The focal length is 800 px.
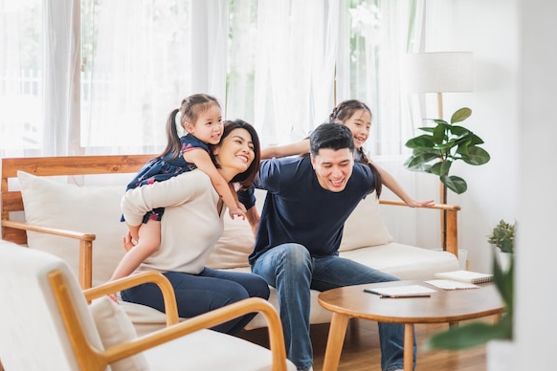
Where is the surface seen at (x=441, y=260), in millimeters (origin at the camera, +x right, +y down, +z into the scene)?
(775, 357, 3785)

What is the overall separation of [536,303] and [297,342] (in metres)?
2.23

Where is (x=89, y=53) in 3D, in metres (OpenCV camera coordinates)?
(-0.90, -0.63, 3.78)

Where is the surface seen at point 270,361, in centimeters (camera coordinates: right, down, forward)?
(-2, 46, 209)

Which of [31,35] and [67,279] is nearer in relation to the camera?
[67,279]

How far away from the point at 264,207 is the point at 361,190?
41 centimetres

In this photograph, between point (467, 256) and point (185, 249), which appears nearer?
point (185, 249)

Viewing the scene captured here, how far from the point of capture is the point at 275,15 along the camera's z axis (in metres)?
4.38

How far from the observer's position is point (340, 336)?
106 inches

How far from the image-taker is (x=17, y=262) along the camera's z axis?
1700 mm

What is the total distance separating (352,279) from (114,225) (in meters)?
1.04

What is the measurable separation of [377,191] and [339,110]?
0.48 m

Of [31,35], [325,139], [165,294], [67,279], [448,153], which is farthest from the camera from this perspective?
[448,153]

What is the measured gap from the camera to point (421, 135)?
4.67 m

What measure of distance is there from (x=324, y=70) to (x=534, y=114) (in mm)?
3981

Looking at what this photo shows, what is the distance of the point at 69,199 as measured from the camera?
335 cm

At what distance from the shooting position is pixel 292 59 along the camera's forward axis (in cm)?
446

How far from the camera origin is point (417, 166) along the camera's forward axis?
4.52m

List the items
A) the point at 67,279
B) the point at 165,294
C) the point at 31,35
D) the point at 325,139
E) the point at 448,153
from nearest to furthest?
1. the point at 67,279
2. the point at 165,294
3. the point at 325,139
4. the point at 31,35
5. the point at 448,153

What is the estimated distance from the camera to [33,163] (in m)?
3.48

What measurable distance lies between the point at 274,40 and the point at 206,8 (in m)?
0.43

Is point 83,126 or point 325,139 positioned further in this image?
point 83,126

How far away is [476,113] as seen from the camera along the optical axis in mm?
5127
